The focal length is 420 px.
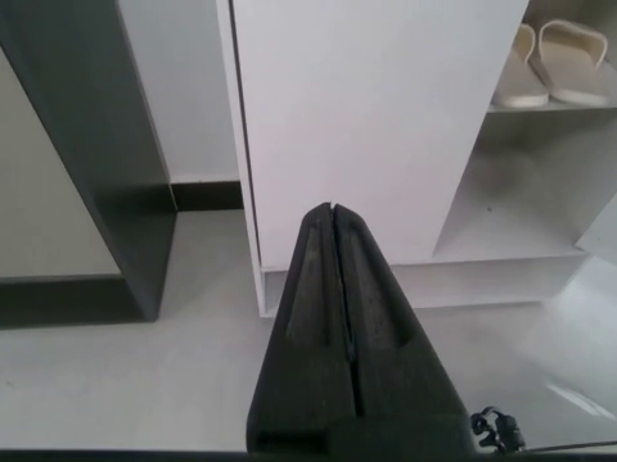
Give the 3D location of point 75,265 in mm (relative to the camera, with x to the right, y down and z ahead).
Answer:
(-314, 46, 555)

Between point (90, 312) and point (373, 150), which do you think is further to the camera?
point (90, 312)

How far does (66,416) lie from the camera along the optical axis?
58.5 centimetres

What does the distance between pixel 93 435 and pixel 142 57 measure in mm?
553

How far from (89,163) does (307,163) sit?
25.0cm

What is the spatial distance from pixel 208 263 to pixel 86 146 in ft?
1.130

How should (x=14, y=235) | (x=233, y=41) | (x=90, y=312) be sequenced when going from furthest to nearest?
(x=90, y=312) → (x=14, y=235) → (x=233, y=41)

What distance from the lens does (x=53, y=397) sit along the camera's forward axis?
0.602m

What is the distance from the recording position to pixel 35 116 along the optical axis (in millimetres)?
392

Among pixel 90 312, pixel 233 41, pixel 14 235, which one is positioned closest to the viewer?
pixel 233 41

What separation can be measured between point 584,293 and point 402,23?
616 millimetres

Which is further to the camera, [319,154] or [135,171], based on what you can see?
[135,171]

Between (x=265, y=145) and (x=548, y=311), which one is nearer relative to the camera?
(x=265, y=145)

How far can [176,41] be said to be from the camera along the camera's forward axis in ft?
2.027

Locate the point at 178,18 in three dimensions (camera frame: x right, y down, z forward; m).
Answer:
(-0.185, -0.302, 0.594)

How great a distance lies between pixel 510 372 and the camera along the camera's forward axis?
647 millimetres

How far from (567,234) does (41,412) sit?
81.0cm

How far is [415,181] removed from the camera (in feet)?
1.621

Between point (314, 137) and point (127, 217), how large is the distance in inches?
12.08

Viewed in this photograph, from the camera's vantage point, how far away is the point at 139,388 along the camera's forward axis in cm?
61.1

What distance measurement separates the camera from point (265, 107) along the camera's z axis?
406 millimetres

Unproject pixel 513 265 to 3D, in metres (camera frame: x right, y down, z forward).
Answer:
(0.336, 0.056, 0.695)

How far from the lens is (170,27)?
1.974 ft
